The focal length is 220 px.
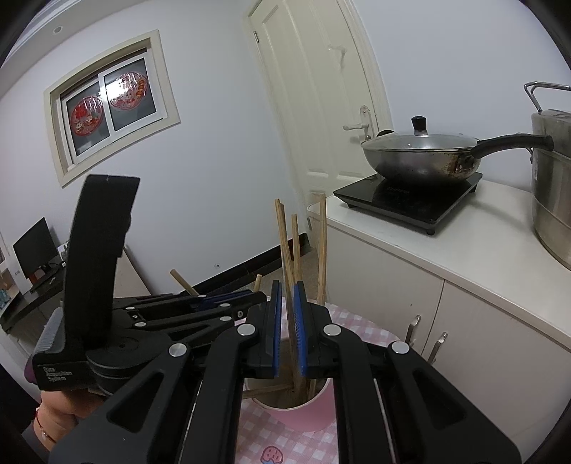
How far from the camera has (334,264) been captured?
1.826 ft

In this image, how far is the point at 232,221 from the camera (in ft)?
5.23

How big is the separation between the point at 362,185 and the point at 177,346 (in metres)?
0.53

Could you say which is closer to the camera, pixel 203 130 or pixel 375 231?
pixel 375 231

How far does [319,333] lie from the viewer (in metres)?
0.08

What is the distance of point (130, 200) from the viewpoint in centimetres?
7.9

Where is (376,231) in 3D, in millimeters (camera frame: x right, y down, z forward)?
(175, -3, 398)

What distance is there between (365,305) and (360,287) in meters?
0.05

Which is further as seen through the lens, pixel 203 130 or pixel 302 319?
pixel 203 130

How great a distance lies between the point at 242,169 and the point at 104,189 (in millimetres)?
1518

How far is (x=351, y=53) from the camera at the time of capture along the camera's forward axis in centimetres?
66.1

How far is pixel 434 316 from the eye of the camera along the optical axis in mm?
297

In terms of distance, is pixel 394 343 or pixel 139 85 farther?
pixel 139 85

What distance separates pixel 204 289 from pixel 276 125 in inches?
54.20

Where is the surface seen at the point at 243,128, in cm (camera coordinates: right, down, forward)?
(-29.1, -73.1, 141.3)

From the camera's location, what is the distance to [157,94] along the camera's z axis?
3.759 ft

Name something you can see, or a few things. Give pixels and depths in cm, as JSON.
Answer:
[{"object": "cup", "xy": [303, 410], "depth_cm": 13.2}]

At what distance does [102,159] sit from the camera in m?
1.06
